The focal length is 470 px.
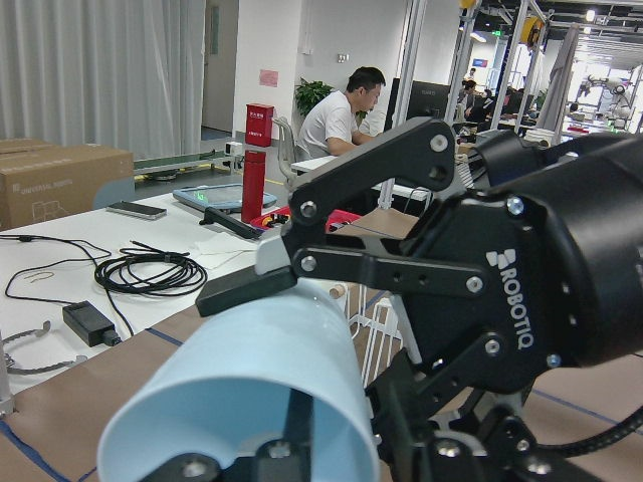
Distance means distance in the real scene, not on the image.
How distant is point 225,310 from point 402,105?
1265mm

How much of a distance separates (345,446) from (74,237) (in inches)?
47.44

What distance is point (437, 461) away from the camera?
4.30 inches

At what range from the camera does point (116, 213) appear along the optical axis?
136.8cm

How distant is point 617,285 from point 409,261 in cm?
6.3

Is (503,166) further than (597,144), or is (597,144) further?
(503,166)

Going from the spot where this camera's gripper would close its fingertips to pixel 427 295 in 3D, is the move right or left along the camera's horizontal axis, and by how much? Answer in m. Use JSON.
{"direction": "right", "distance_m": 0.024}

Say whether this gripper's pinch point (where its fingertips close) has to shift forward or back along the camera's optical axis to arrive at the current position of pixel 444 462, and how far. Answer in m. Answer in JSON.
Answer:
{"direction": "back", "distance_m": 0.052}

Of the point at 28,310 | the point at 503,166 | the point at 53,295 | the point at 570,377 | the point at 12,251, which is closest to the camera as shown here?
the point at 503,166

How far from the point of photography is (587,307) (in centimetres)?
14.6

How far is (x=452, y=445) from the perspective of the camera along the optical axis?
113 millimetres

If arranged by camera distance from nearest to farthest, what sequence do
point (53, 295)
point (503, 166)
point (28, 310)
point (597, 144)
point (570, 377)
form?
point (597, 144) < point (503, 166) < point (570, 377) < point (28, 310) < point (53, 295)

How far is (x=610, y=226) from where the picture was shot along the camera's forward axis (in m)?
0.144

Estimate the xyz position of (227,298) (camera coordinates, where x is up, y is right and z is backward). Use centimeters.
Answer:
(-2.0, -3.4, -16.5)

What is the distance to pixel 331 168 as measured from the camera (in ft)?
0.513

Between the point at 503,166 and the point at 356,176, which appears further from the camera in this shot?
the point at 503,166

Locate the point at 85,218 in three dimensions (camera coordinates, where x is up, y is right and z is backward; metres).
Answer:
(0.069, -0.668, -1.306)

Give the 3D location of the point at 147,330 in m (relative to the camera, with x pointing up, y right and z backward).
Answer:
(-0.134, -0.270, -0.711)

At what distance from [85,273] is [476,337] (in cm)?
102.1

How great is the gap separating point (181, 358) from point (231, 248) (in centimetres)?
112.2

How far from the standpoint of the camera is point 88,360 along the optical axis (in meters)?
0.629

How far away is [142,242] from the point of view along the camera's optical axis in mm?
1199

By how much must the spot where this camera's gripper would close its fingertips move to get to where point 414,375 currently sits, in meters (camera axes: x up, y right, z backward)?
(0.007, 0.022, -0.019)

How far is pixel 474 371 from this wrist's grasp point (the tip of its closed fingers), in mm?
44

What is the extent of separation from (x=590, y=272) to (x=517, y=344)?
40 millimetres

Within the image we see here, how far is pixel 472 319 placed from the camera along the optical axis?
0.168 m

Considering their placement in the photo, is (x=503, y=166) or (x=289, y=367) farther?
(x=503, y=166)
